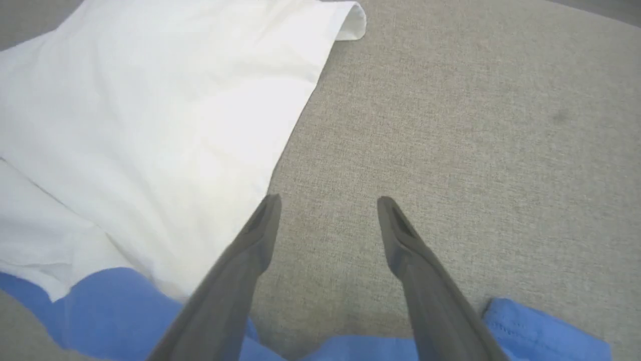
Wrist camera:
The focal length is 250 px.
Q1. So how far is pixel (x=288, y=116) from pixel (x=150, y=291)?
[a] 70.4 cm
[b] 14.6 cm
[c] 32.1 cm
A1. b

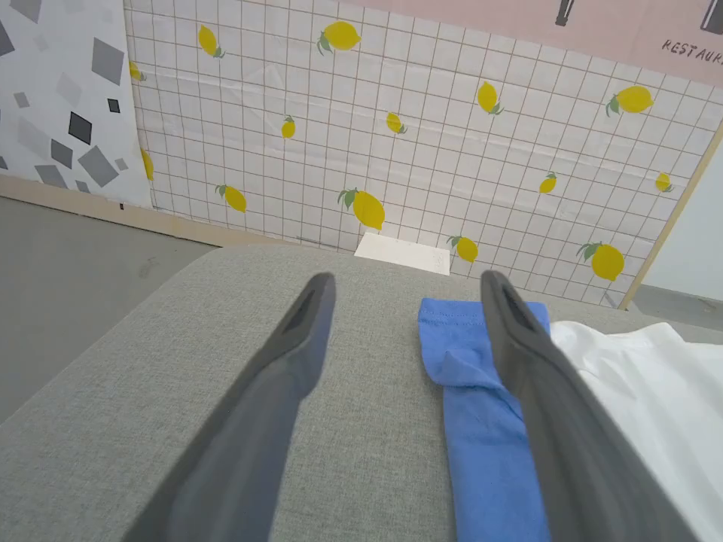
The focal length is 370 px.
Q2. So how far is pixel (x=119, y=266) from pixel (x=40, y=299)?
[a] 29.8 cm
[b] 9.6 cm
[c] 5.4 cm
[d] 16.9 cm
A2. d

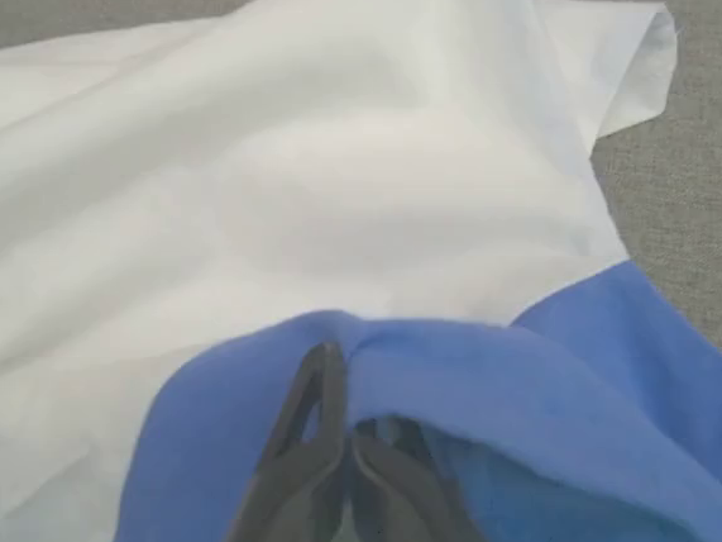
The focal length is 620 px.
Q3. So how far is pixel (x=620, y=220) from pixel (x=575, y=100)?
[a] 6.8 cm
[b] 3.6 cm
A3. b

